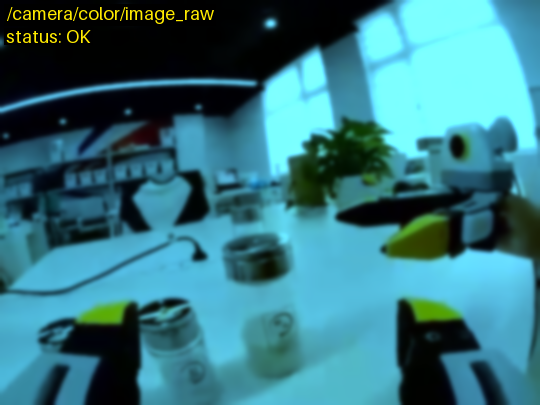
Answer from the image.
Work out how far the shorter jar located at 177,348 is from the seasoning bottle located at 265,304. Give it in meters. approximately 0.07 meters
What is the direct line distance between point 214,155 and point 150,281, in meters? approximately 5.11 meters
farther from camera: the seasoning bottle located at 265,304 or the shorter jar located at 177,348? the seasoning bottle
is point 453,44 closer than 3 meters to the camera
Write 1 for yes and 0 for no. 1
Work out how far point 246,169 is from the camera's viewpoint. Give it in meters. approximately 5.22 meters
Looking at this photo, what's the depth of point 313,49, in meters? approximately 2.98 meters
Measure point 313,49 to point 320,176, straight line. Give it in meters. approximately 2.90 meters
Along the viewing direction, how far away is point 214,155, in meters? approximately 5.30 meters
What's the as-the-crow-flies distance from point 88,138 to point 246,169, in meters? approximately 3.62 meters
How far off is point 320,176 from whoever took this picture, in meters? approximately 0.98 meters
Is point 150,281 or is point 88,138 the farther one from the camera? point 88,138
